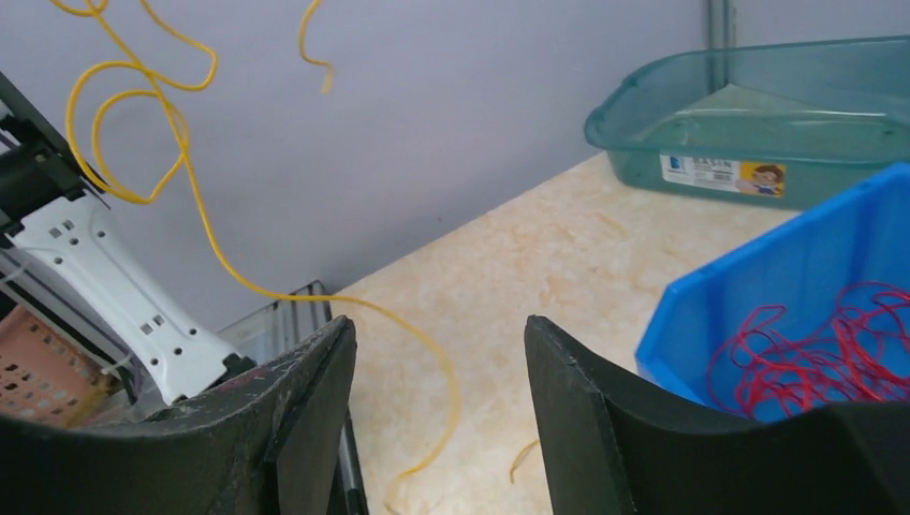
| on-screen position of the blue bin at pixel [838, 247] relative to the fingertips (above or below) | above |
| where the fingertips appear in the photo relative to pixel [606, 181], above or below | below |
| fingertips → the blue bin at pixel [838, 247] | 14.6 inches |
